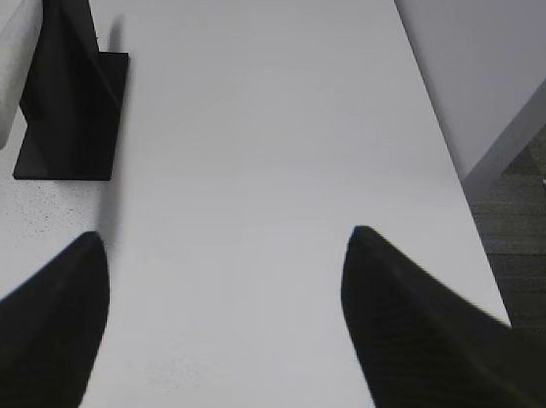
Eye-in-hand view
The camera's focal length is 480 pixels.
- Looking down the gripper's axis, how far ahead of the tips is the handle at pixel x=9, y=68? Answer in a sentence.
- Only counting the approach direction, the handle at pixel x=9, y=68 is forward of the fingertip plane by 0.172 metres.
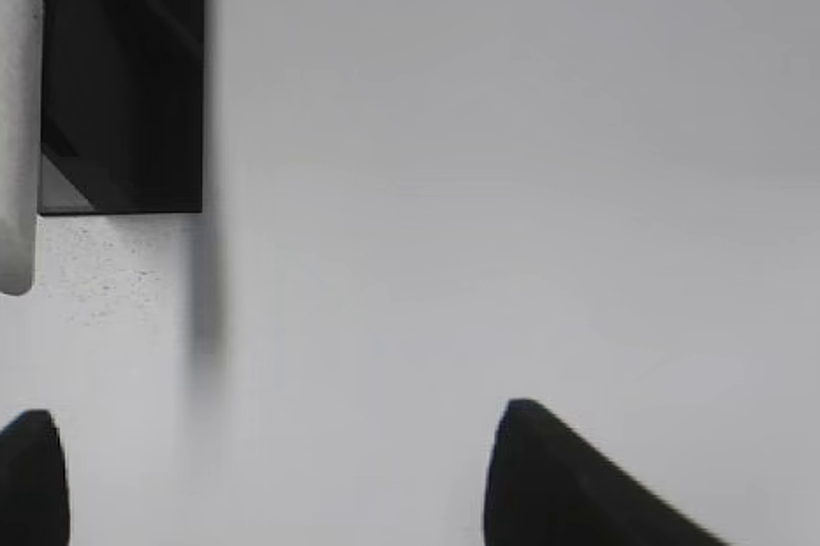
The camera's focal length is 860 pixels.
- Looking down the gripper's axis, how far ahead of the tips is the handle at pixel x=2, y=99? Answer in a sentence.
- Only counting the approach direction, the handle at pixel x=2, y=99 is forward of the fingertip plane by 0.167 metres.
